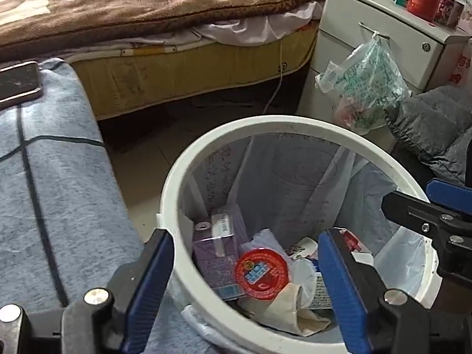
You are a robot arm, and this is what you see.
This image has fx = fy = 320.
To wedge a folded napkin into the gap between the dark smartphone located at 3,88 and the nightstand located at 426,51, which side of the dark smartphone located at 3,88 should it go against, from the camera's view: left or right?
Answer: right
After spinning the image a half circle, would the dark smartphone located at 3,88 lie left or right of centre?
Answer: right
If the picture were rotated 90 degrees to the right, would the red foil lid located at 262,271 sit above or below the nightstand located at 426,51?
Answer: above
